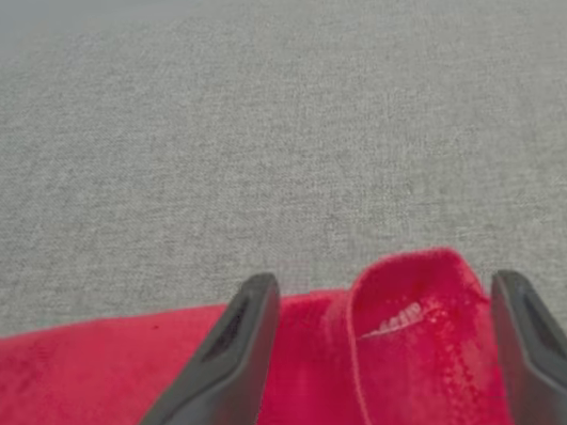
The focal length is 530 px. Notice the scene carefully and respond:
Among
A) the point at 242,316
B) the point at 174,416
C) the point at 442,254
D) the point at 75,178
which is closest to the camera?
the point at 174,416

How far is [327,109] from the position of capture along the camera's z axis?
183mm

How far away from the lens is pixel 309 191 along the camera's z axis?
0.512ft

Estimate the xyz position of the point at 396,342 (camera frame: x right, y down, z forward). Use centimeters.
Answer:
(2.5, 2.9, 11.6)

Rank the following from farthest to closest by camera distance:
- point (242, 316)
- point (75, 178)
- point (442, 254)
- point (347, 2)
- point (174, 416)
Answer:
point (347, 2)
point (75, 178)
point (442, 254)
point (242, 316)
point (174, 416)

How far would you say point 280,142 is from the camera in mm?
176

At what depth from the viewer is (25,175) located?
0.20 metres

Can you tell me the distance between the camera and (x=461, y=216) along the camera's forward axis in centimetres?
13.6

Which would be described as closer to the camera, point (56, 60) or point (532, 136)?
point (532, 136)

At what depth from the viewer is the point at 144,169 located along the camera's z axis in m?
0.18

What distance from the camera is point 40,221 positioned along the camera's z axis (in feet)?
0.58

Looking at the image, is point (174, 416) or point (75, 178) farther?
point (75, 178)

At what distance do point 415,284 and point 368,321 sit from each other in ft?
0.05

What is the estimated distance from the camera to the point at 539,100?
160 mm

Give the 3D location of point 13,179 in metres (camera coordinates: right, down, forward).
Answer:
(-0.090, -0.010, 0.197)

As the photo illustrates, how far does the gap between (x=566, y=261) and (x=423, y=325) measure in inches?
1.55

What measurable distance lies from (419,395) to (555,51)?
13.8cm

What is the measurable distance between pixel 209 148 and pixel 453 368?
0.11 meters

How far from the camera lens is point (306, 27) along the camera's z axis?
0.24 m

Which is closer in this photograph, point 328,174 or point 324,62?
point 328,174

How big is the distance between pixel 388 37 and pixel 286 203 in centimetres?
9.7

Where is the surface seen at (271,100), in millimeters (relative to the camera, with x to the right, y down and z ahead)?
(-4, -40, 195)
